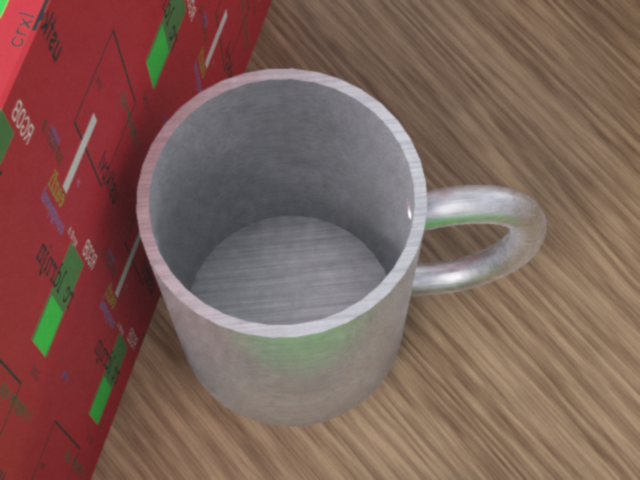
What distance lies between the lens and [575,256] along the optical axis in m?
0.410

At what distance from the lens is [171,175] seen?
33.3 cm

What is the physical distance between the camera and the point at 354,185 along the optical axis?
372 millimetres

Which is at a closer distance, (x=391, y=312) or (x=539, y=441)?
(x=391, y=312)

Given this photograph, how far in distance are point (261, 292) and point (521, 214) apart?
10.3 centimetres

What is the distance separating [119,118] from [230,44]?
0.101m

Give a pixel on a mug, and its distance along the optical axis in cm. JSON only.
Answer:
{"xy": [304, 240], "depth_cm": 40.8}

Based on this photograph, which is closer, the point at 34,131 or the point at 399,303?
the point at 34,131

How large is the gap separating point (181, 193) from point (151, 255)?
45 mm

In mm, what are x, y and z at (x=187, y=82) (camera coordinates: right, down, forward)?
(-38, -45, 361)

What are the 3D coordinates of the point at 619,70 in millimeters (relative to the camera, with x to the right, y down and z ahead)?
(102, -58, 434)

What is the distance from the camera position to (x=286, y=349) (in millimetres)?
309

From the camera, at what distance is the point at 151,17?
1.011 feet

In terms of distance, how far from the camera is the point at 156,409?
39.3 cm

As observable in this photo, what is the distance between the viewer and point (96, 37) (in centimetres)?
27.3

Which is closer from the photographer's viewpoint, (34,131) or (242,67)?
(34,131)

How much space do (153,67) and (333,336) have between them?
0.082m

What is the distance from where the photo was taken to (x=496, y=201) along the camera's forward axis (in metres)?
0.326
